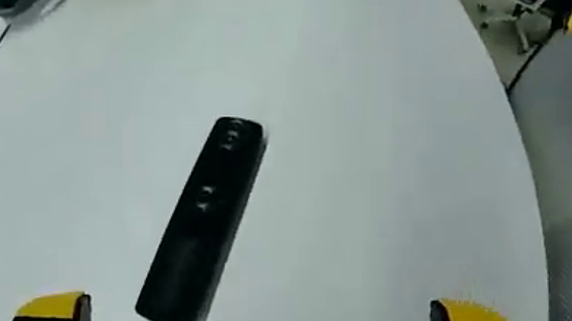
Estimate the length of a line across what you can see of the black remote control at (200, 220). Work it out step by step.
Actual size ≈ 4.0 cm
Edges: (174, 210), (234, 234)
Size in pixels = √((234 - 174)² + (234 - 210)²) = 65 px
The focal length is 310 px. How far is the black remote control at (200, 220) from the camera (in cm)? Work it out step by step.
Depth = focal length × actual size / size in pixels = 310 × 4.0 / 65 = 19.1 cm
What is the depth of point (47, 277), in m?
0.170
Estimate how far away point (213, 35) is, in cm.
30.8
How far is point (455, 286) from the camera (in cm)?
15.8
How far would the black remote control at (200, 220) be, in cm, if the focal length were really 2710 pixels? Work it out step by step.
Depth = focal length × actual size / size in pixels = 2710 × 4.0 / 65 = 166.8 cm
